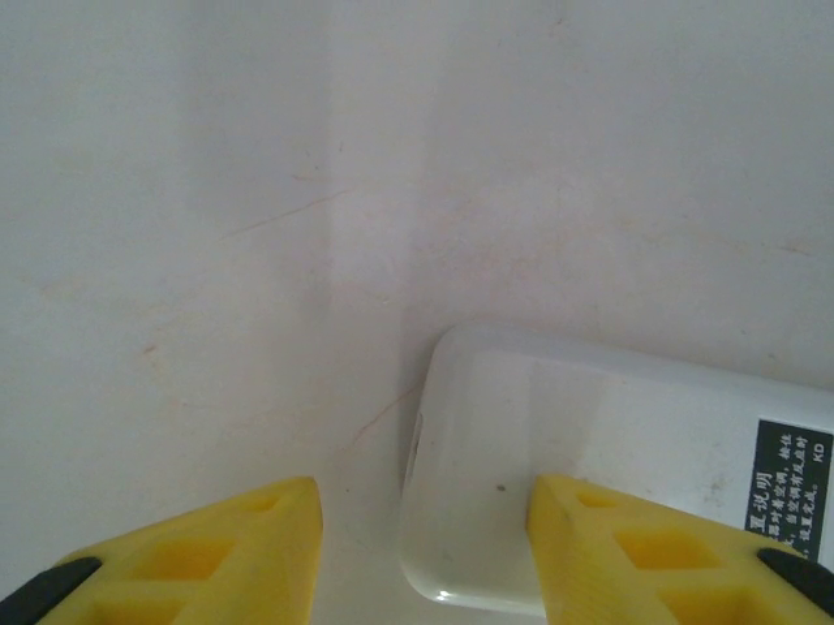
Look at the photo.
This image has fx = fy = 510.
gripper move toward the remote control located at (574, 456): right by 3 cm, up by 1 cm and forward by 0 cm
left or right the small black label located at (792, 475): right
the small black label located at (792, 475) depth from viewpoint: 10 cm
